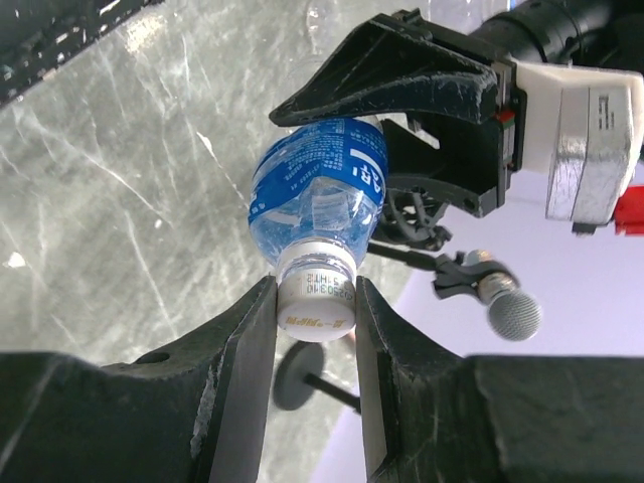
How far from the Pocari Sweat bottle at pixel (x=318, y=181) is the small white round plastic cap at pixel (x=316, y=297)?
[a] 4.2 cm
[b] 6.1 cm
b
Work out how far the Pocari Sweat bottle is from the camera's viewpoint.
[a] 17.7 cm
[b] 34.0 cm
a
Would you mind estimating how wide the Pocari Sweat bottle is?
[a] 9.6 cm
[b] 5.8 cm
b
